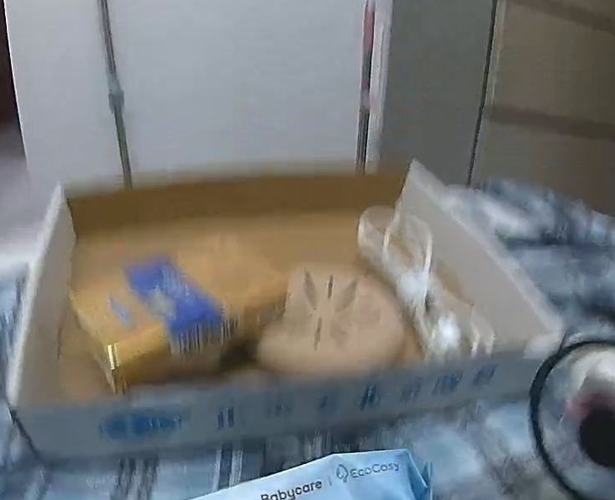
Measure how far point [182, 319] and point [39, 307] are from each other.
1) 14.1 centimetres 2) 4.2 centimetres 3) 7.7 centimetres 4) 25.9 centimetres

3

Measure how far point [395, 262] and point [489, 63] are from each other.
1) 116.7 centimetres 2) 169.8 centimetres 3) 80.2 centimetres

3

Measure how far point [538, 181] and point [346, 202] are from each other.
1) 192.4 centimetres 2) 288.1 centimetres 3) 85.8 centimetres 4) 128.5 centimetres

3

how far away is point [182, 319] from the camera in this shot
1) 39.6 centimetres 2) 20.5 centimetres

2

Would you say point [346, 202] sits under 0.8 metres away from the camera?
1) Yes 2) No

1

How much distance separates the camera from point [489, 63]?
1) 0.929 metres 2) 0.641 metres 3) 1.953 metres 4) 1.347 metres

1

